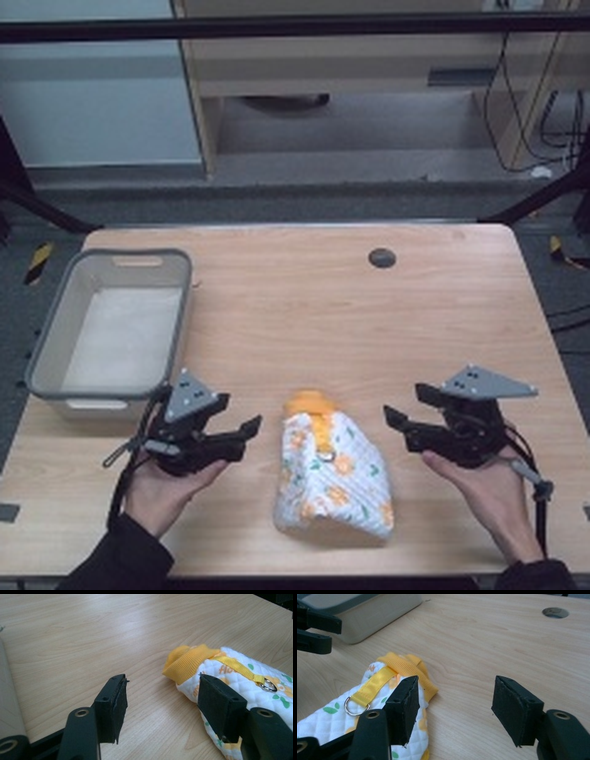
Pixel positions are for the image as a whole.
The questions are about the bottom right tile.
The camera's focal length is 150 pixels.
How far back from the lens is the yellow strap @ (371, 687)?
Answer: 164 mm
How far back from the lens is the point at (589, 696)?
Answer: 190 mm
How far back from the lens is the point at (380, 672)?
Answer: 177 mm
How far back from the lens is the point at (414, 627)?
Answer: 358 mm
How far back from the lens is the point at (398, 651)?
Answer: 304 mm
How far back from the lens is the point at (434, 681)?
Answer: 241 mm
